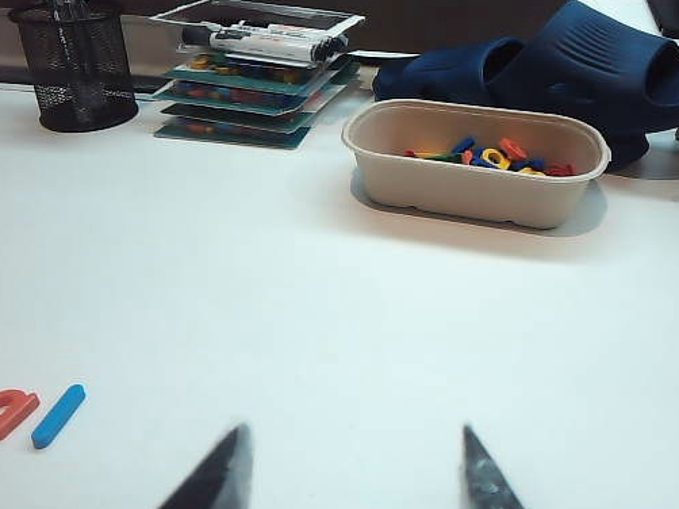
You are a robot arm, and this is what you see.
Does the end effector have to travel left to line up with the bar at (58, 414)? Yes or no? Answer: Yes.
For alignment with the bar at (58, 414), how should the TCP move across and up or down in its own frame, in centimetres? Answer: 15.1 cm left, then 14.9 cm down.
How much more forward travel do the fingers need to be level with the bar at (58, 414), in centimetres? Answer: 11.7 cm.
